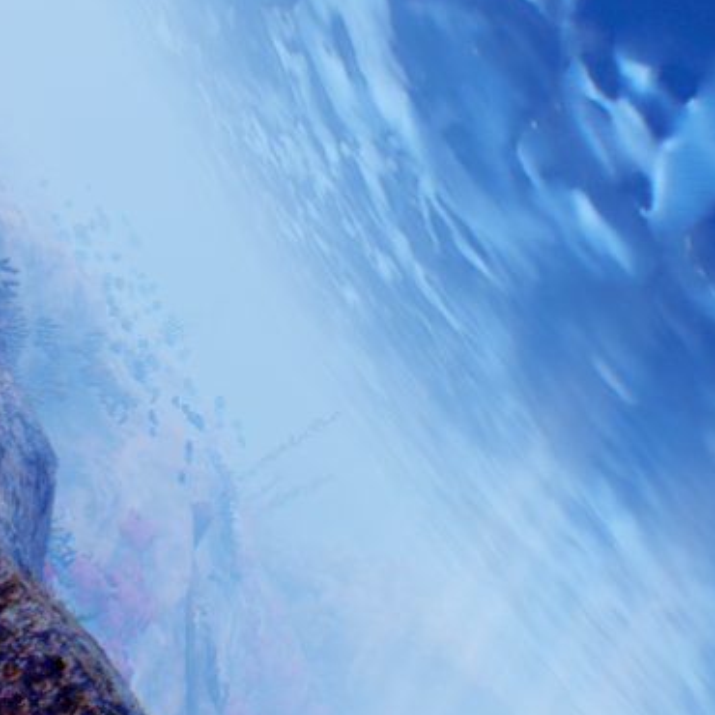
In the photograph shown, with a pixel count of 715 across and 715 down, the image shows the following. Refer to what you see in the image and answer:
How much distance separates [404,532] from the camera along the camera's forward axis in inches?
2944

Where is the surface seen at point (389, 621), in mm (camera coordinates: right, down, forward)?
(1480, 14495, 34411)

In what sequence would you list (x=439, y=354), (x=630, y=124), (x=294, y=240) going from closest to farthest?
1. (x=630, y=124)
2. (x=439, y=354)
3. (x=294, y=240)

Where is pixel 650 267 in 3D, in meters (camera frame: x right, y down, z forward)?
(4.44, -1.39, 10.53)

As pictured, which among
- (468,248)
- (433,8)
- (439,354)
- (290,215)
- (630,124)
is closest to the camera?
(630,124)

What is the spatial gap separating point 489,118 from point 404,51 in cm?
274

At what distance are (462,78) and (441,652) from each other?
32501mm

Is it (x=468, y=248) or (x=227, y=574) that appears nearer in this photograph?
(x=468, y=248)

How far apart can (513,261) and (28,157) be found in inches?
1903

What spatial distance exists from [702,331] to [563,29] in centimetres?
490

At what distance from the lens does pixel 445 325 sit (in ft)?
67.5

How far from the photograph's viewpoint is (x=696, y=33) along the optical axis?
763cm

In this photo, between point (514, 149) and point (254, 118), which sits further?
point (254, 118)

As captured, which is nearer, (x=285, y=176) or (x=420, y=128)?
(x=420, y=128)

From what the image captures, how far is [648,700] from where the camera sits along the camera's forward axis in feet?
78.3

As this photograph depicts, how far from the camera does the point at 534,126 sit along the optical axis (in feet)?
36.1

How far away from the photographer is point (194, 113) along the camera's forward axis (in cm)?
4264

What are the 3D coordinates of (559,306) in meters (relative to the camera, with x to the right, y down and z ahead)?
(4.02, -1.04, 13.63)

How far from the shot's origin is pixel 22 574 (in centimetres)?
223

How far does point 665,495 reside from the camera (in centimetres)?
1425

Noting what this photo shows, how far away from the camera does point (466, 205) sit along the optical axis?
14698 mm

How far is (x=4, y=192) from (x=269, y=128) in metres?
11.7

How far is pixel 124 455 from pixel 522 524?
15.7 meters
